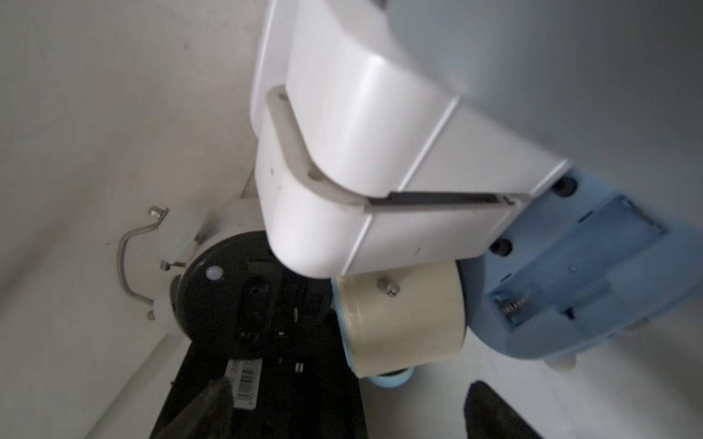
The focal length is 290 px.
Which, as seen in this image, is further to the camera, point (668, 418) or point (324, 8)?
point (668, 418)

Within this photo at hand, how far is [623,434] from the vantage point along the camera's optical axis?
11.0cm

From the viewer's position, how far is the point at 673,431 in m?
0.101

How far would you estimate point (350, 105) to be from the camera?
1.99 inches

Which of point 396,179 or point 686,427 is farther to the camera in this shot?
point 686,427

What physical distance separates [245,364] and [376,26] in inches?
5.99

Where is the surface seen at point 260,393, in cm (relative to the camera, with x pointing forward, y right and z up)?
(13.9, -4.5, -8.0)

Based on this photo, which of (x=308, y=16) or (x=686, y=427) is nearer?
(x=308, y=16)

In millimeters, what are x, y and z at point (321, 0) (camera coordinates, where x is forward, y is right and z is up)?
(52, -5, 36)

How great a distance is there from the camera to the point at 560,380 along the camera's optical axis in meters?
0.128

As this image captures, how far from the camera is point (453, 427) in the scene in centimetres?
15.9

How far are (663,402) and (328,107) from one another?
0.151 m

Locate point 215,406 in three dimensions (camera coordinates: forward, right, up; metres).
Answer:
(0.082, -0.039, -0.051)

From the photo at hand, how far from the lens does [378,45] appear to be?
0.153 ft

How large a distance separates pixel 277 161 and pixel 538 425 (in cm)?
15.7

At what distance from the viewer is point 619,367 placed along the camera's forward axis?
0.377 feet

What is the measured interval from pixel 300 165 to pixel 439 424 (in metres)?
0.171

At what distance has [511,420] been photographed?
7.3 cm

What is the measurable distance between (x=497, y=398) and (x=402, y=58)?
85mm

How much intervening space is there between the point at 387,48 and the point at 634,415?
152 mm

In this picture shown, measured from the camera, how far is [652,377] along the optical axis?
0.354 ft
